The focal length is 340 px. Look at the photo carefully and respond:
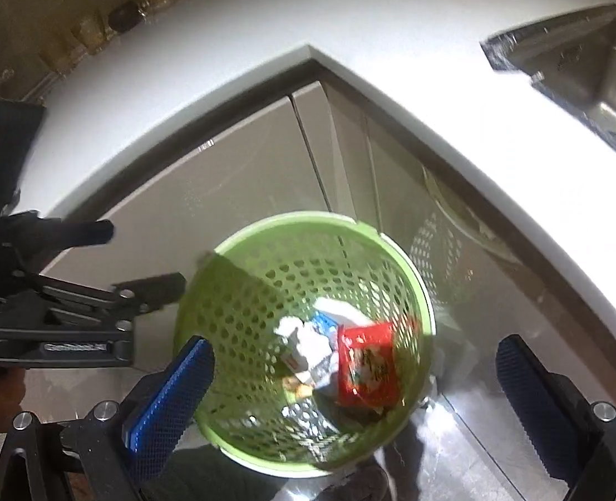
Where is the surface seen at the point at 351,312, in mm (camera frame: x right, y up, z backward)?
(65, -95, -516)

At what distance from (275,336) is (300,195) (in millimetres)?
225

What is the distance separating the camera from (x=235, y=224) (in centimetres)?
43.0

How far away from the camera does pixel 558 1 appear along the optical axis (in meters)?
0.26

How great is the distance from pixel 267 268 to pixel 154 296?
259mm

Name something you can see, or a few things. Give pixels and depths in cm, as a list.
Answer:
- white L-shaped countertop [256, 19]: 34.9 cm
- red snack wrapper [368, 364]: 46.1 cm

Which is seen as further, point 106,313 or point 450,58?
point 450,58

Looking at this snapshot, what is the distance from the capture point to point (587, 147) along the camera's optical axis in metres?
0.15

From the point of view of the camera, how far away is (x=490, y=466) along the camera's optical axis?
72.1 centimetres

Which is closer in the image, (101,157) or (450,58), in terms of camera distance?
(450,58)

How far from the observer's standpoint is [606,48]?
0.951 ft

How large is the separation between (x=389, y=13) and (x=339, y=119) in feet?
0.44

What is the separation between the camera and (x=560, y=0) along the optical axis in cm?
25.9

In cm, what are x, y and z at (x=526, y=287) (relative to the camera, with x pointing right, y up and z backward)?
(14.7, -2.6, -19.8)

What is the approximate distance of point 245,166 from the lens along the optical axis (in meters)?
0.37

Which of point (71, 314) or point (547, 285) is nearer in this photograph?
point (71, 314)

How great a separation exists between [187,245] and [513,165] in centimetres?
36.7

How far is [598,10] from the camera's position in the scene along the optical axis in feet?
0.79
